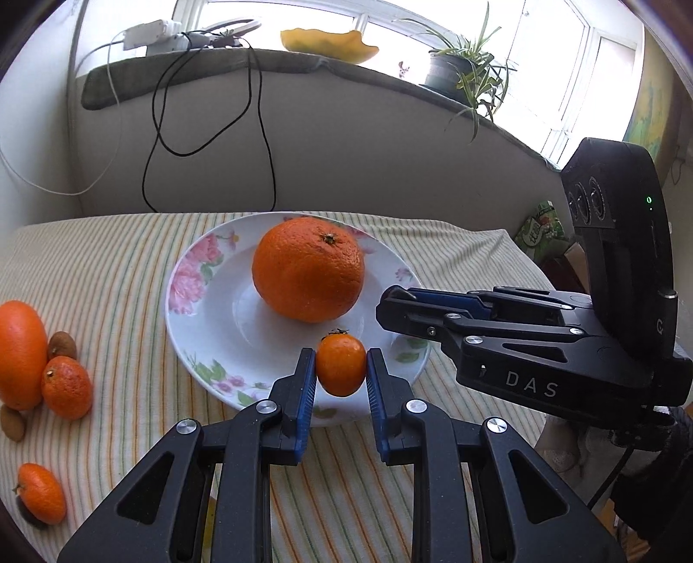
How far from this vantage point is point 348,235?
0.578 feet

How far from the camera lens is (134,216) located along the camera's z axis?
219 millimetres

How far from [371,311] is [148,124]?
447mm

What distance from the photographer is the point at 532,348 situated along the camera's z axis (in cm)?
7.7

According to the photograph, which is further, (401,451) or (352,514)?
(352,514)

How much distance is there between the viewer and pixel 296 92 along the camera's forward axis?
0.34 metres

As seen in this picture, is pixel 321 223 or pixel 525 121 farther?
pixel 525 121

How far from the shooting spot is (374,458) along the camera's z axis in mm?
129

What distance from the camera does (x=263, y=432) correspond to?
0.07m

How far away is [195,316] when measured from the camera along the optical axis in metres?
0.14

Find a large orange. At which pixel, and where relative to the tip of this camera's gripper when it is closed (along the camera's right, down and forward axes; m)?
(307, 269), offset (-0.019, -0.045, 0.017)

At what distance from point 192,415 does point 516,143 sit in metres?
0.77

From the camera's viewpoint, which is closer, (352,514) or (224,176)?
(352,514)

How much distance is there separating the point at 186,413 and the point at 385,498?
4.75 inches

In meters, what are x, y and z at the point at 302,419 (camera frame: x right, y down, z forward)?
(-0.012, 0.041, 0.076)

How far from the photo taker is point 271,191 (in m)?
0.46

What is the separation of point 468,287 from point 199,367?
0.880 ft

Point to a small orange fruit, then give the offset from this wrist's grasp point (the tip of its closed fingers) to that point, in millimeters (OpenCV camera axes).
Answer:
(340, 366), offset (0, -2, -21)

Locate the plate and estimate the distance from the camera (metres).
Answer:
[203, 320], 0.146 metres

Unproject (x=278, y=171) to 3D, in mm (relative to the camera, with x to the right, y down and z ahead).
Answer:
(-112, -209, 436)
